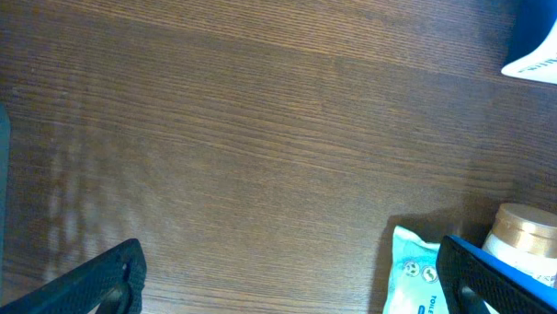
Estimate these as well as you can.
1. 20 cm forward along the gripper axis — would that still leave it short of the bottle at x=528, y=236? (Y/N)
N
2. Is the pale teal pouch at x=415, y=294 at a distance of less than 40 cm from the tips of the gripper fingers? (Y/N)
Y
3. What's the left-right separation from the fingertips to the bottle at x=528, y=236 in centimeters? Count left as positive.
-19.3
